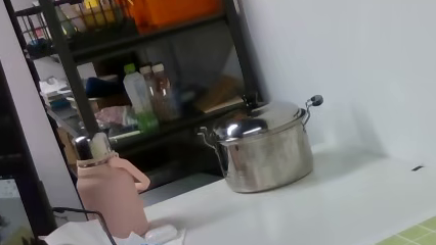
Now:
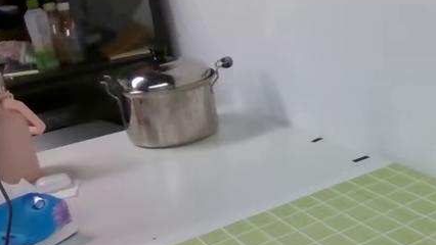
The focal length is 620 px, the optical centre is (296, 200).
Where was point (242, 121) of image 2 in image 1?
[337, 158]
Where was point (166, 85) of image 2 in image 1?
[259, 129]
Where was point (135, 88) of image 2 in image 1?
[230, 135]
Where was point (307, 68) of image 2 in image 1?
[400, 96]
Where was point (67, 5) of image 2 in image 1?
[161, 66]
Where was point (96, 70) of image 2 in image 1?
[193, 125]
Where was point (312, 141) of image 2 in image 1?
[413, 170]
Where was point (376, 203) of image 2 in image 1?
out of view
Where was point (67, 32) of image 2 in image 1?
[163, 91]
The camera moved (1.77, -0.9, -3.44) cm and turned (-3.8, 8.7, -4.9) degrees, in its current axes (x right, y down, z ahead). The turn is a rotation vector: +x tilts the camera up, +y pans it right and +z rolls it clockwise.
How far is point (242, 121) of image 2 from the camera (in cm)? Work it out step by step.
In image 1: (337, 158)
Lens distortion: small
Corrected for the turn = (337, 158) rotated by (3.8, -8.7, 4.9) degrees = (248, 116)
Parallax in x = 248 - 242 = 6 px, too small to triangulate
Estimated depth ≈ 145.6 cm
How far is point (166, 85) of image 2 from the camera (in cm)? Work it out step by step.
In image 1: (259, 129)
Lens distortion: small
Corrected for the turn = (259, 129) rotated by (3.8, -8.7, 4.9) degrees = (170, 78)
Parallax in y = 78 - 85 = -7 px, too small to triangulate
Estimated depth ≈ 129.1 cm
